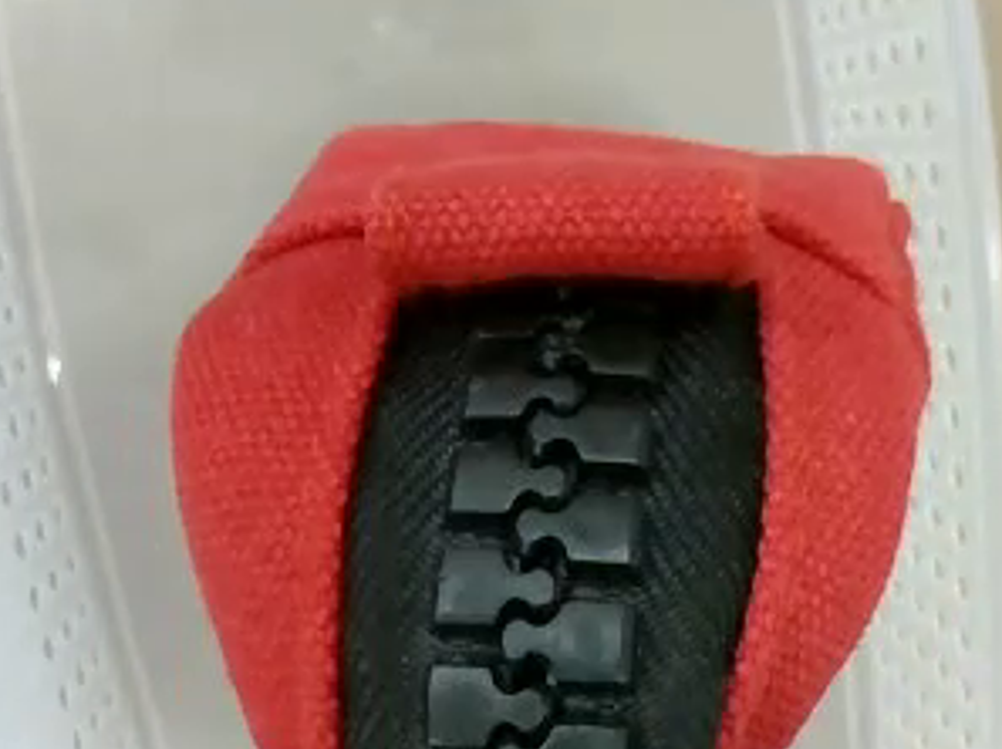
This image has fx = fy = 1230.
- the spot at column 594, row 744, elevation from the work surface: 9 inches
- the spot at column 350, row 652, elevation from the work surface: 8 inches
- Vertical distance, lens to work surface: 11 inches
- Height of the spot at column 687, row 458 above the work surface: 8 inches
